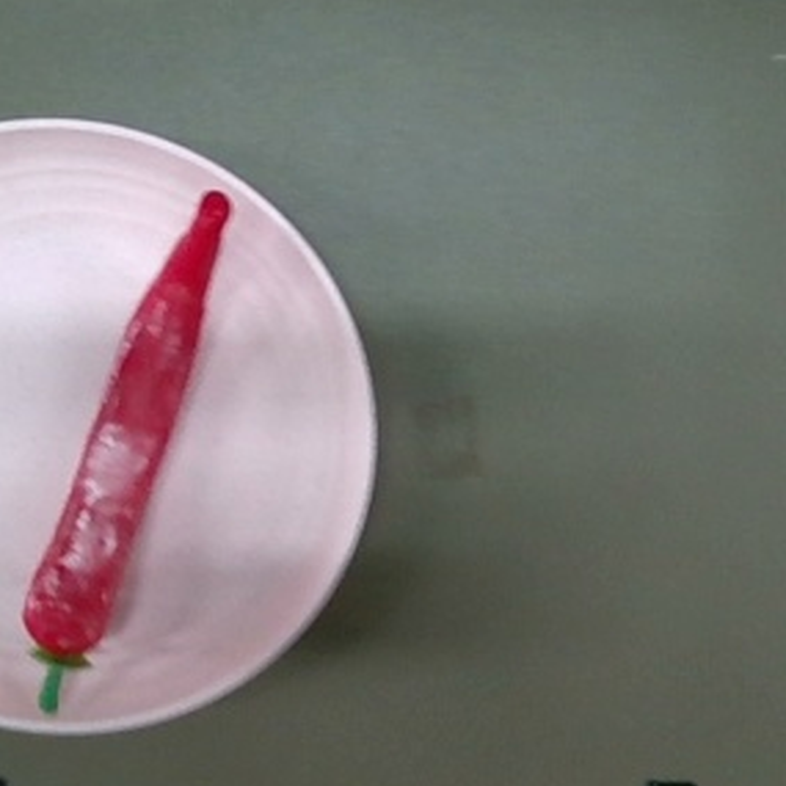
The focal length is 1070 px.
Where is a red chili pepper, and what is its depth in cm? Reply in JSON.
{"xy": [73, 594], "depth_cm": 34.0}
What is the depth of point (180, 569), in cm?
36.7
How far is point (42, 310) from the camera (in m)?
0.35
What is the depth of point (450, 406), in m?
0.37
